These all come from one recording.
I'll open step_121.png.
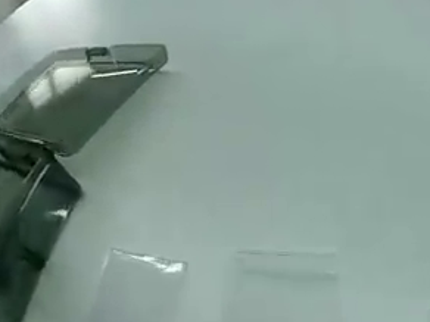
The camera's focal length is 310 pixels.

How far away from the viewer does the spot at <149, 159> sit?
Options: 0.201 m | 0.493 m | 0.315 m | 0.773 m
0.201 m
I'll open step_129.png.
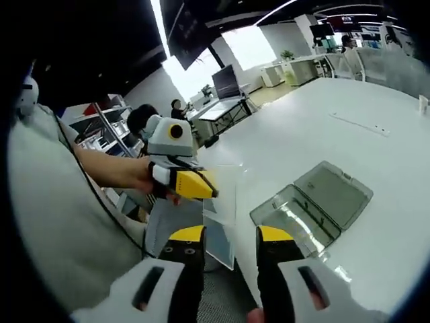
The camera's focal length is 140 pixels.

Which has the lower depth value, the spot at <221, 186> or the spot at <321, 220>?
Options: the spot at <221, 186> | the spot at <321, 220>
the spot at <221, 186>
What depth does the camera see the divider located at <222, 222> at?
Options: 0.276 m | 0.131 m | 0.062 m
0.131 m
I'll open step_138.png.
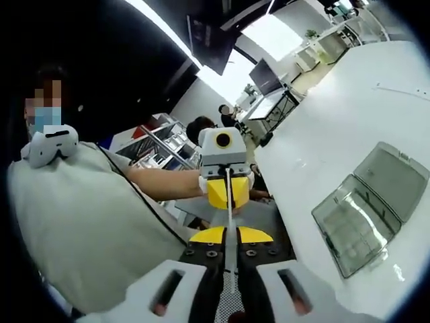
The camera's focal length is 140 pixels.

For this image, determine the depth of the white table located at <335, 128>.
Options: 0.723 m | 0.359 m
0.359 m
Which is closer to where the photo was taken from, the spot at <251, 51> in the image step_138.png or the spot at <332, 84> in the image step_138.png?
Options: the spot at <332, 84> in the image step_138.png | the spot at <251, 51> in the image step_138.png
the spot at <332, 84> in the image step_138.png
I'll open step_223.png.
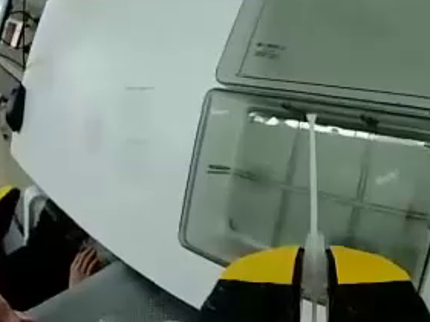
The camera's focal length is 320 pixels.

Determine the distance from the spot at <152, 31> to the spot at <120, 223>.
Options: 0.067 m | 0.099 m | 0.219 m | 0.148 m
0.219 m
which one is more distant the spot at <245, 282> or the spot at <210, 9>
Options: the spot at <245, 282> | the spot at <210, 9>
the spot at <210, 9>
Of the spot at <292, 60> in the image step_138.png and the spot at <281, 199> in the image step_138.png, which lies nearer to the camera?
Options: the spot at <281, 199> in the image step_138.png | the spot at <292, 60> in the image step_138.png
the spot at <281, 199> in the image step_138.png
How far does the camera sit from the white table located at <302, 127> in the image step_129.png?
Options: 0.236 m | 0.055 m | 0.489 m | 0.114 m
0.489 m
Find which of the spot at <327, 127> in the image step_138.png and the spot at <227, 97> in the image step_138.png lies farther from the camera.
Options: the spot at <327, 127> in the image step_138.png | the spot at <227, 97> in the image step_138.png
the spot at <227, 97> in the image step_138.png
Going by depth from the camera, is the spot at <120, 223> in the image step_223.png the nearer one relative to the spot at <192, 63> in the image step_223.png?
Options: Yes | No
No
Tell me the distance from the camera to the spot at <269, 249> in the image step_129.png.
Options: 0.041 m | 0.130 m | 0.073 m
0.073 m
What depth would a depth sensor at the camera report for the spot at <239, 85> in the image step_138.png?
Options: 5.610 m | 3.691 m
3.691 m
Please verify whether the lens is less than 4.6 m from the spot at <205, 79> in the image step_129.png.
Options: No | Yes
Yes
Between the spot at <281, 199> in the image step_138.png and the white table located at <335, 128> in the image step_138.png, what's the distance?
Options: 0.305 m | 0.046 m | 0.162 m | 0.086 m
0.305 m
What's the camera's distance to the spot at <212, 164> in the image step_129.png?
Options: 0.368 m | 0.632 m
0.632 m
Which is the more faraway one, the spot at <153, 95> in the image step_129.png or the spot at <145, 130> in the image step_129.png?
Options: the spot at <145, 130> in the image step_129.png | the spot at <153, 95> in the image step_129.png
the spot at <153, 95> in the image step_129.png
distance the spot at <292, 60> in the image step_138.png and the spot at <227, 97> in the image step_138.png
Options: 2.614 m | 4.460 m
2.614 m
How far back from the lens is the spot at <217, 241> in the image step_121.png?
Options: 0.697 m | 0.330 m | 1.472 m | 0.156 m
0.156 m
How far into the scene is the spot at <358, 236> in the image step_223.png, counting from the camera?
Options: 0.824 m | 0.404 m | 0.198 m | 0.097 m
0.198 m
